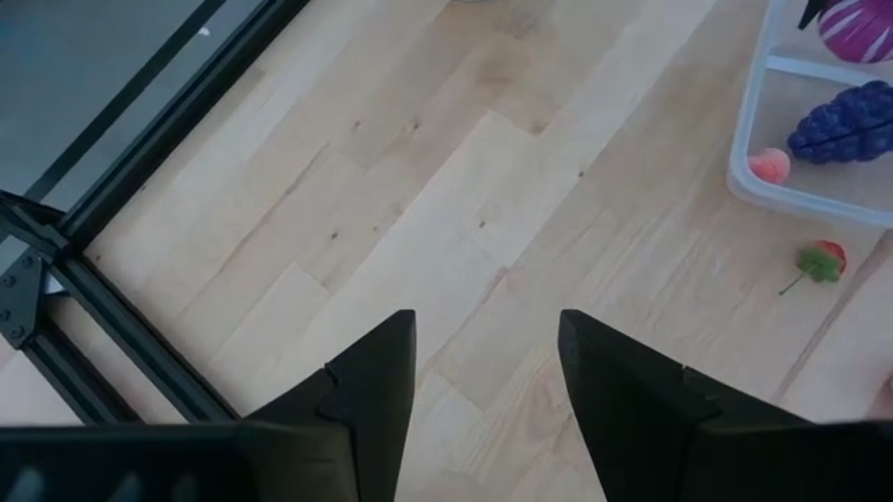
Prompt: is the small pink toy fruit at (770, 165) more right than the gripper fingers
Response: yep

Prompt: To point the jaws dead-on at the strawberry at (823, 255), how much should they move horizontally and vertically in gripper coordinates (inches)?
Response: The gripper should go 9.1 inches to the right and 1.8 inches down.

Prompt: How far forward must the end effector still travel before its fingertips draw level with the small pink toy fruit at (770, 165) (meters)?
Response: 0.206 meters along the approach axis.

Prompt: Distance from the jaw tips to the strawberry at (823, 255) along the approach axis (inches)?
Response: That'd be 7.0 inches.

